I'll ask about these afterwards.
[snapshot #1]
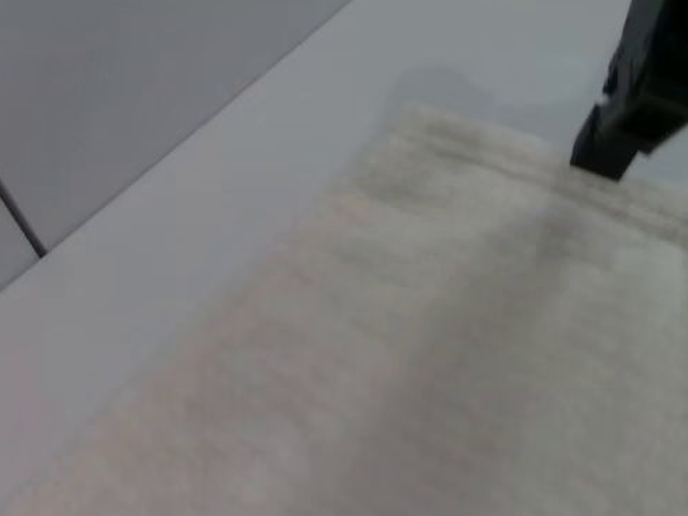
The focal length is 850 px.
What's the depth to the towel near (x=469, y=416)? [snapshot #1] About 11.3 in.
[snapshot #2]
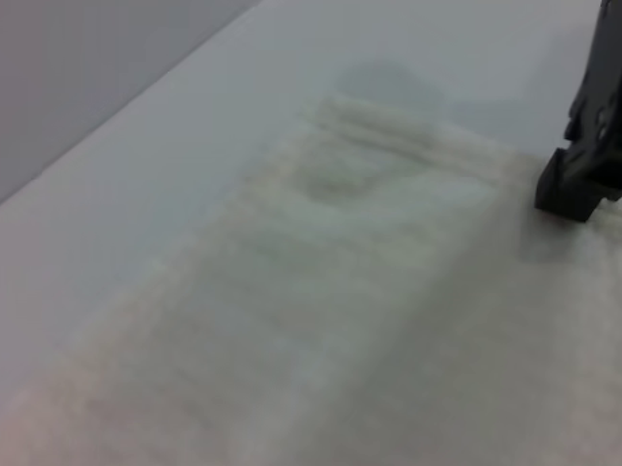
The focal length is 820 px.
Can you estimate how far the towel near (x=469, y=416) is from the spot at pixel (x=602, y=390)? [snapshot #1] About 1.8 in.
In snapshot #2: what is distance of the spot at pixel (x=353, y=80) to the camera About 15.4 in.
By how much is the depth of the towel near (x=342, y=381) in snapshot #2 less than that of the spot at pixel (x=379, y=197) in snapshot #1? 3.8 in.
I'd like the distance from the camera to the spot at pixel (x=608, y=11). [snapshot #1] About 17.1 in.
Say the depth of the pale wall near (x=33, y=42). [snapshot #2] About 13.7 in.
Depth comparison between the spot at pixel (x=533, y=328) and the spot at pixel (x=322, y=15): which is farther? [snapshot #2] The spot at pixel (x=322, y=15).
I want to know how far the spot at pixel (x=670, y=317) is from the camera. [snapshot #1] About 11.8 in.
